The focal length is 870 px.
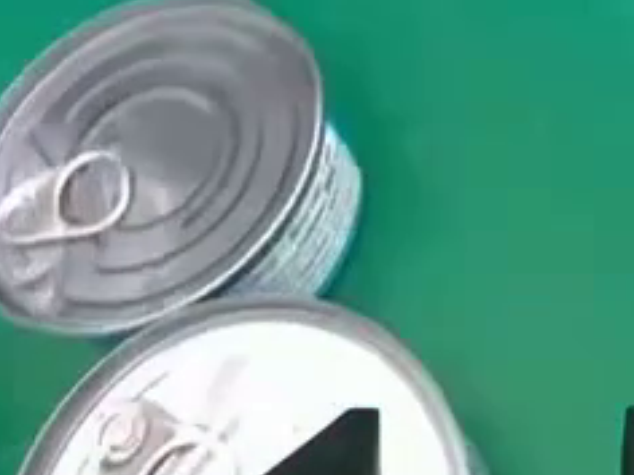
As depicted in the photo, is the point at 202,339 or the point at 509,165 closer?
the point at 202,339

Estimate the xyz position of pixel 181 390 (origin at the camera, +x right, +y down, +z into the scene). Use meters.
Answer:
(-0.023, 0.027, 0.154)

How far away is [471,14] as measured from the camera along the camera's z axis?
223mm

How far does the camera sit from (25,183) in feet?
0.670

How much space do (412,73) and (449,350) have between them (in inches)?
2.97

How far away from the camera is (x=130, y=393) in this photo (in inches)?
6.16

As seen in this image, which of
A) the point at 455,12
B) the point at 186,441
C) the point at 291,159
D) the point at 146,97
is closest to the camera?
the point at 186,441

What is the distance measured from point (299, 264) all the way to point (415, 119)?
5.3 cm

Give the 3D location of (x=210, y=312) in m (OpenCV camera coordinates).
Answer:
(-0.019, 0.014, 0.160)

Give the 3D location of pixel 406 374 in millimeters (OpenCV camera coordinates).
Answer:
(15, 23, 145)

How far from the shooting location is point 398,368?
14.6 centimetres

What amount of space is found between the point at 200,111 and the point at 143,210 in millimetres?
25

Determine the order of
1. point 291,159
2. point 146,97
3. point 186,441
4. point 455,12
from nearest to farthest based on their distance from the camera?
point 186,441, point 291,159, point 146,97, point 455,12

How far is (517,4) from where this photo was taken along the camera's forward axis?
0.219 m

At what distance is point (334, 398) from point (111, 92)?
10.0 cm

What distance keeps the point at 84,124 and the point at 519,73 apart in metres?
0.102

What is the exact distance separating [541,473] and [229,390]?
0.064m

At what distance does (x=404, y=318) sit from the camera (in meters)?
0.192

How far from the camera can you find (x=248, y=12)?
0.670 feet

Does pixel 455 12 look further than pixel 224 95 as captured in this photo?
Yes

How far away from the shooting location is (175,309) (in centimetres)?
17.5

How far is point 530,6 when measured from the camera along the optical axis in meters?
0.217
